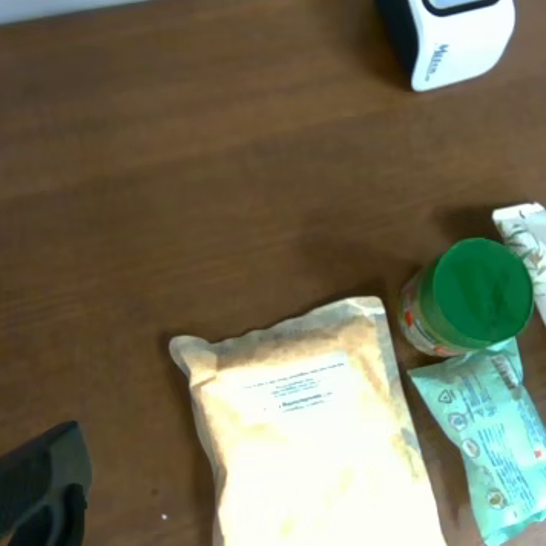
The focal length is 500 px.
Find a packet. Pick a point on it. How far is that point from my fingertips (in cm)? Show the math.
Where the fingertips would meet: at (333, 447), depth ≈ 9.5 cm
Packet: at (301, 413), depth ≈ 32.4 cm
Forward = object depth - fingertip depth = 32.4 - 9.5 = 22.9 cm
Right of the fingertips ≈ -2.3 cm
Down from the fingertips ≈ 5.9 cm
Straight-line distance = √(forward² + right² + down²) = √(22.9² + (-2.3)² + 5.9²) = 23.8 cm
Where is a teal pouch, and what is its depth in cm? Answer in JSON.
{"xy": [523, 486], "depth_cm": 32.1}
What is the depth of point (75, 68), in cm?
39.0
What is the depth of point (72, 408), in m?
0.32
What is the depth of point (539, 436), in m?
0.33
